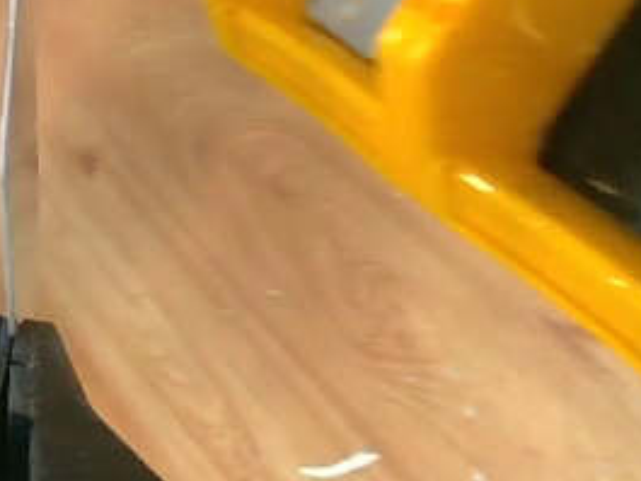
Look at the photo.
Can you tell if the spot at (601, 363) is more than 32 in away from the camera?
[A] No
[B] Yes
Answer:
A
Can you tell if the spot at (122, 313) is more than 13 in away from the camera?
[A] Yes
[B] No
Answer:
A
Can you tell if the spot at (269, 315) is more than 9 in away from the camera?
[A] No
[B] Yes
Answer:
B
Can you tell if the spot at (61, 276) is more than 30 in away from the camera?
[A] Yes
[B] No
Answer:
B
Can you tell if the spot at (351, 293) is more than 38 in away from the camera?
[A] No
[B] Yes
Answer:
A
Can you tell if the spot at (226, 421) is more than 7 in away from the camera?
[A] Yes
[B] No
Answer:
A
